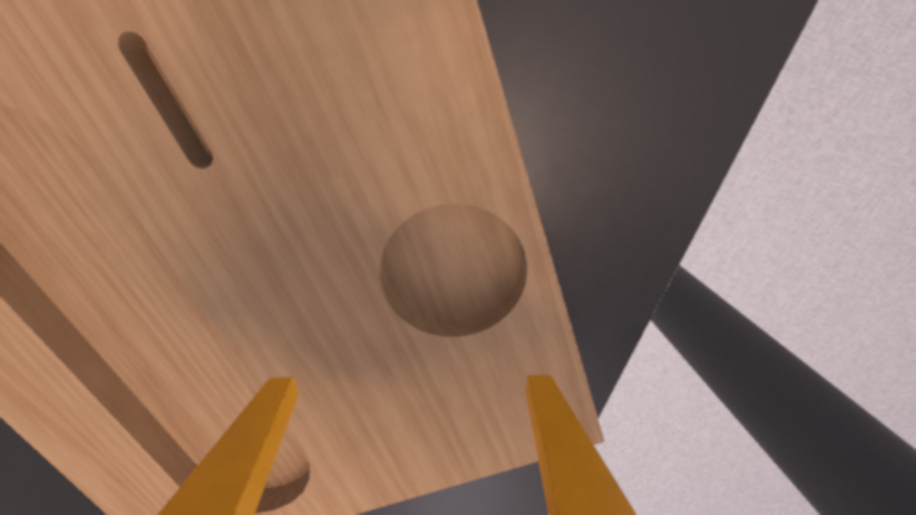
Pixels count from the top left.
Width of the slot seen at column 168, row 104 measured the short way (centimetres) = 0.7
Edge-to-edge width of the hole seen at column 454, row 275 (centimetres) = 4.3
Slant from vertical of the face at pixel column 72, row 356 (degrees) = 0
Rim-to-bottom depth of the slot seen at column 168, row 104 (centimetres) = 1.0
